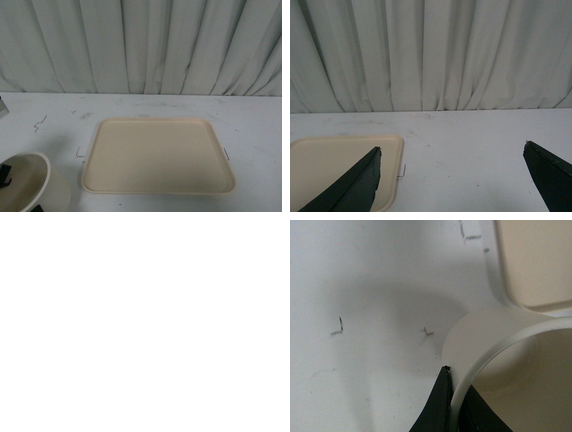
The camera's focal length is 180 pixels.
**Question:** Estimate, in the real 3D scene, the distance from the plate at column 333, row 163 to the point at column 378, row 87. Round it. Use a full sentence.
**Answer:** In the real scene, the plate at column 333, row 163 and the point at column 378, row 87 are separated by 24cm, point to point.

**Question:** Which is at less depth: the point at column 378, row 87 or the point at column 503, row 148? Use a full sentence.
**Answer:** Of the point at column 378, row 87 and the point at column 503, row 148, nearest the camera position is the point at column 503, row 148.

**Question:** What depth would a depth sensor at the camera report for the plate at column 333, row 163? Round it. Use a full sentence.
**Answer:** Seen from the camera, the plate at column 333, row 163 lies at a depth of 43cm.

**Question:** Which is closer to the camera if you compare the point at column 448, row 45 and the point at column 534, row 150? Use a full sentence.
**Answer:** Of the point at column 448, row 45 and the point at column 534, row 150, the shallower in depth is the point at column 534, row 150.

